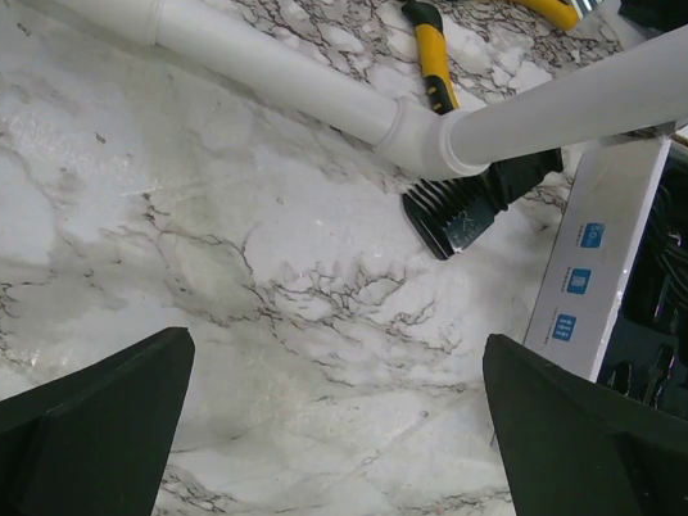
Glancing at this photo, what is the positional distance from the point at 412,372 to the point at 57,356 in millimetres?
191

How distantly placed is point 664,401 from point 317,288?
0.223 meters

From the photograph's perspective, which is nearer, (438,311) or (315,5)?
(315,5)

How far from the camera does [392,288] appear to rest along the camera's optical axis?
29.4 centimetres

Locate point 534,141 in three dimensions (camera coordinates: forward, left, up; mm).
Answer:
(201, -76, 46)

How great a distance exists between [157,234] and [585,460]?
0.729 ft

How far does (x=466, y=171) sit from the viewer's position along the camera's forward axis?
249 millimetres

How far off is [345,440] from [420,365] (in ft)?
0.207

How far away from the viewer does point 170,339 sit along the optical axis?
13.5cm

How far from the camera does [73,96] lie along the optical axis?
0.238 m

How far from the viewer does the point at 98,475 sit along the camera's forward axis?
0.316ft

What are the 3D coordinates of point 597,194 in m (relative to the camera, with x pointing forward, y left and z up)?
(0.307, -0.156, 0.039)

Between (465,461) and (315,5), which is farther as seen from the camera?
(465,461)

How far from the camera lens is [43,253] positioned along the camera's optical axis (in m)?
0.237

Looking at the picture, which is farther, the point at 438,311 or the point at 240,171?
the point at 438,311

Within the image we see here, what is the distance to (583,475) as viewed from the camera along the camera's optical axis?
0.267 ft

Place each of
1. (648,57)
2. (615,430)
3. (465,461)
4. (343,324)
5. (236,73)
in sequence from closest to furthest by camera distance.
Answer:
(615,430)
(648,57)
(236,73)
(343,324)
(465,461)

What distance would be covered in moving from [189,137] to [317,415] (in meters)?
0.164

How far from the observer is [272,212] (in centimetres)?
27.0

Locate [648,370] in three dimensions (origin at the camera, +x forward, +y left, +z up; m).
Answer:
(0.292, -0.182, -0.067)

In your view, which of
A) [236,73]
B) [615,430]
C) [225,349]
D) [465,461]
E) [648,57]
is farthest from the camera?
[465,461]

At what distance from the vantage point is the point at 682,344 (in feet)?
1.006

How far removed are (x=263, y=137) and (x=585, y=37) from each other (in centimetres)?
22.4
